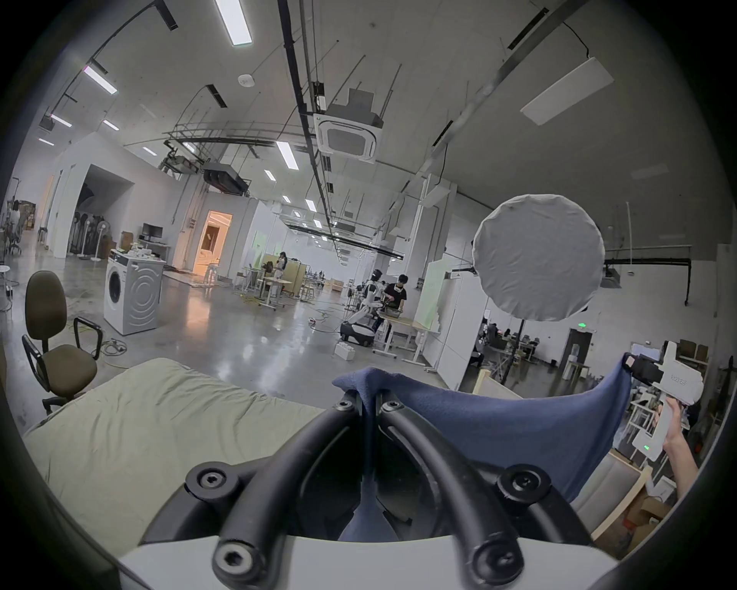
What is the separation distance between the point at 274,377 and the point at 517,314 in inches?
93.53

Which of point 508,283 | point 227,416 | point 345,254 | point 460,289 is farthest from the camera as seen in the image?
point 345,254

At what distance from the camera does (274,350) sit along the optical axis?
9.249 feet

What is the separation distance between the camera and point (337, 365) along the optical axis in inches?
118.93

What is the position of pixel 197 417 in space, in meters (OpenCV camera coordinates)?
(-0.703, 0.500, 0.625)

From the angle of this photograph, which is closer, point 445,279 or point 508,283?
point 508,283

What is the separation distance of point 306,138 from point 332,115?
1.262 metres

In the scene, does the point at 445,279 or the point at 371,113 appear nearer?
the point at 371,113

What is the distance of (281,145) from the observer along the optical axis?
3363mm

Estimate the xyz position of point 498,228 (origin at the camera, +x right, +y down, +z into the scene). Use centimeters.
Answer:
(71.3, -37.3, 103.5)

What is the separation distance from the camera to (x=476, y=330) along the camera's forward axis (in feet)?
8.954

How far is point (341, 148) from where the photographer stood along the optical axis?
117.36 inches

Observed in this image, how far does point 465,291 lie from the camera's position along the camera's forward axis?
10.997 feet

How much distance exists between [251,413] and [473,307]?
2.993 m

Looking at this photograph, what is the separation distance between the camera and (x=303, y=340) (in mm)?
3646

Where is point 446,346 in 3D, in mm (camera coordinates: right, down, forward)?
(1313, 851, 3461)

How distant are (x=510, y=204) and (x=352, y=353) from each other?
9.729ft

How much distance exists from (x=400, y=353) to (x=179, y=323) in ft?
13.268

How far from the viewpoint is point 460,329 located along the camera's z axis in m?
3.157

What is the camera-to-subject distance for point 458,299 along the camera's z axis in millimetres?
3536

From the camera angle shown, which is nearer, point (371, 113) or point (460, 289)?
point (371, 113)

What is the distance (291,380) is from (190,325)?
1.849 metres

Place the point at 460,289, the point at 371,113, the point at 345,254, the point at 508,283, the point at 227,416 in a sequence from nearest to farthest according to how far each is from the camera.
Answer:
the point at 227,416 < the point at 508,283 < the point at 371,113 < the point at 460,289 < the point at 345,254
